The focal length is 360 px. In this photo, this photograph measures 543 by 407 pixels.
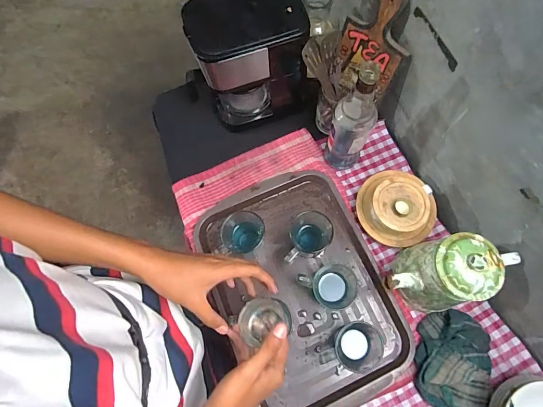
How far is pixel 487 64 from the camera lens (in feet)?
1.527

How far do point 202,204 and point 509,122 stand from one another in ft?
1.853

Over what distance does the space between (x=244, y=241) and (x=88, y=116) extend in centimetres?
130.8

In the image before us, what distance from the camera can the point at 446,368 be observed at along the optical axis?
0.607 m

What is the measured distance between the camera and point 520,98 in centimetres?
43.4

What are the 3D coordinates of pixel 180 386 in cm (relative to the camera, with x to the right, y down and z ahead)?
(-10.9, 22.2, 45.4)

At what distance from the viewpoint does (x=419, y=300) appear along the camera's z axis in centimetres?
62.8

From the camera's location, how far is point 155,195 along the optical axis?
5.114ft

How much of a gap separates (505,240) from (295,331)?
39.9 centimetres

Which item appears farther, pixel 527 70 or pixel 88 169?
pixel 88 169

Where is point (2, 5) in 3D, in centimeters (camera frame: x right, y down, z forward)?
(-133.5, -98.9, 181.5)

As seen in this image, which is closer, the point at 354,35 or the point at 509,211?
the point at 509,211

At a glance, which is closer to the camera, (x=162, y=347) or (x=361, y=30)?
(x=162, y=347)

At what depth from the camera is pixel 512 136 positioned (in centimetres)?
47.4

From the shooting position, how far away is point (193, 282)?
424 millimetres

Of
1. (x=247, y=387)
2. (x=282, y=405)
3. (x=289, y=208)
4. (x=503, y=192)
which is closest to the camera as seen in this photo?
(x=247, y=387)

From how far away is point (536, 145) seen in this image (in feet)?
1.457

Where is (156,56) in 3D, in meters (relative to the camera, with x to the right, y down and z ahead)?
(-0.542, -0.696, 1.693)

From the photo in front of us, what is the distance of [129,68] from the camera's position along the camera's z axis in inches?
66.29

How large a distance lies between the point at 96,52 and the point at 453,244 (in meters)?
1.846

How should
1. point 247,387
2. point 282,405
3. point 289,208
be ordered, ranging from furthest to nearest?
point 289,208 → point 282,405 → point 247,387

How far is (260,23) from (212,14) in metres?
0.084

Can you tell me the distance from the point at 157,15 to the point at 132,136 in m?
0.696
